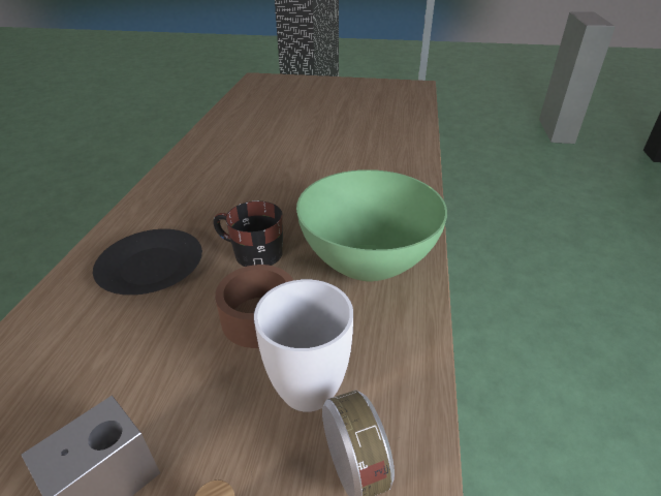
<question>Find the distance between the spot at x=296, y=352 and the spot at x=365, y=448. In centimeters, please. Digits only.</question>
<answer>9.3</answer>
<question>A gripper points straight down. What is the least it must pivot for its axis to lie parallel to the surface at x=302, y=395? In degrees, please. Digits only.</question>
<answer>9</answer>
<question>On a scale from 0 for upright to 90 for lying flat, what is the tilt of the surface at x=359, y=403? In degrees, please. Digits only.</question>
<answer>74</answer>
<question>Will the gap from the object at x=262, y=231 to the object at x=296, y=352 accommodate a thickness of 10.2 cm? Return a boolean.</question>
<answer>true</answer>
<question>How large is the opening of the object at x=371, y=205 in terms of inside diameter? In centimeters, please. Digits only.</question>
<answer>18.9</answer>
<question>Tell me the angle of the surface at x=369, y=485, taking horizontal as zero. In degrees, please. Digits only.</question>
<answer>75</answer>
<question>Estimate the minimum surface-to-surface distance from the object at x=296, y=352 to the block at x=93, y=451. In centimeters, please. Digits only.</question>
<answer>11.7</answer>
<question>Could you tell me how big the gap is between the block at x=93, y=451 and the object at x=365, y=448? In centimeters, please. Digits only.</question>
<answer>15.3</answer>
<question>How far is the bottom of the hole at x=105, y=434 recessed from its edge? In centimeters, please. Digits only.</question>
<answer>3.0</answer>
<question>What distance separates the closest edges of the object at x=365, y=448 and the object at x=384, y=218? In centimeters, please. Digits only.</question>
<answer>16.1</answer>
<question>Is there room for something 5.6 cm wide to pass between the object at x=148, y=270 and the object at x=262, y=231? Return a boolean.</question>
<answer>false</answer>
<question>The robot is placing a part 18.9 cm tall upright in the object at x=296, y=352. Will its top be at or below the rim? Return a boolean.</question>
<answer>false</answer>
